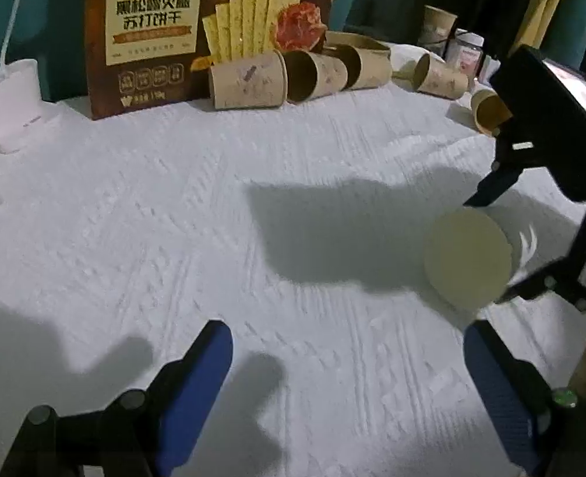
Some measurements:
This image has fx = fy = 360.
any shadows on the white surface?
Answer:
yes, several soft dark ones
Could you estimate how far the spot at <325, 22> is from the camera? I need it in mm. Roughly is fine. Say it as you would aloud.
Answer:
four hundred forty-six millimetres
What's the z-distance of the spot near <469, 259> from the camera? I need it in mm. Roughly is fine. Say it as you would aloud.
Answer:
two hundred fourteen millimetres
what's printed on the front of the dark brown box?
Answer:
It has Chinese characters and a picture of yellow sticks on it.
Need the closer of the spot at <396, 386> and the cracker box near <211, 6> to the camera.
Answer:
the spot at <396, 386>
Distance between the spot at <396, 386> and the spot at <442, 452> please
I need it in mm. Roughly is fine. Say it as you would aloud.
Answer:
forty-nine millimetres
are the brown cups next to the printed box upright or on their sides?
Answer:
They're lying on their sides.
